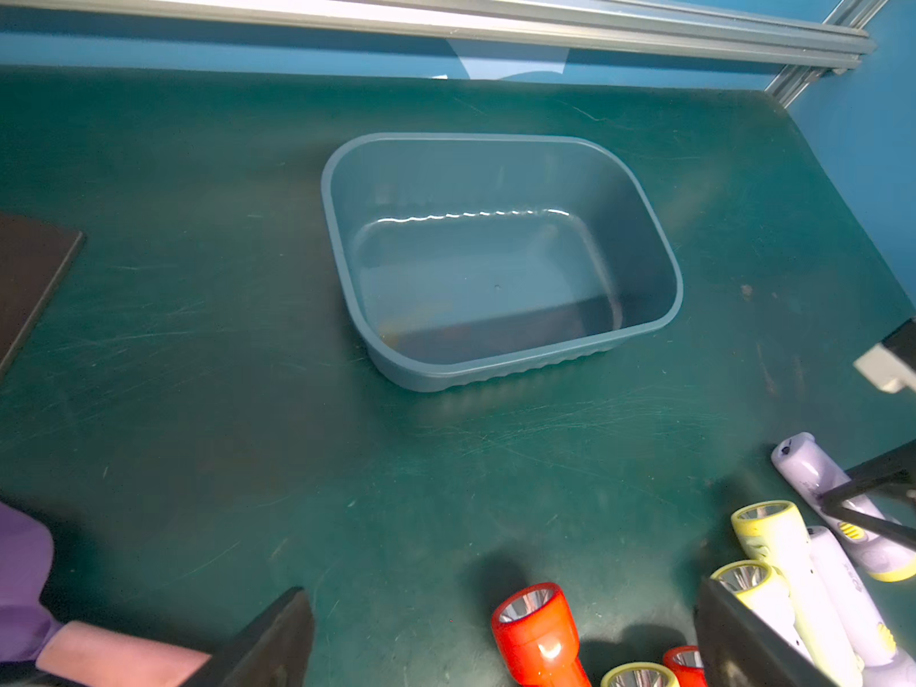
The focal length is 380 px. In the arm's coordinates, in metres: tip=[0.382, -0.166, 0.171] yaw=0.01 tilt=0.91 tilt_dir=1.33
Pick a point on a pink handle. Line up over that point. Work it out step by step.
Pink handle: at (97, 656)
Where the gripper would land: (423, 558)
Offset right in the image: about -0.138 m
Offset up in the image: about -0.034 m
Image right, in the arm's axes = (cos(yaw), sin(yaw)) = (cos(0.01), sin(0.01)) = (1.000, 0.010)
Image up, in the arm's axes = (-sin(yaw), cos(yaw)) = (-0.010, 1.000)
Move = offset right * image right + offset up * image up = -0.138 * (1.000, 0.010) + (-0.034) * (-0.010, 1.000) = (-0.138, -0.035) m
Target = tip + move = (0.382, -0.166) + (-0.138, -0.035) = (0.244, -0.201) m
Length of the move = sqrt((-0.138)^2 + (-0.035)^2) = 0.142 m
Already lined up (within 0.02 m)? 0.142 >= 0.02, so no
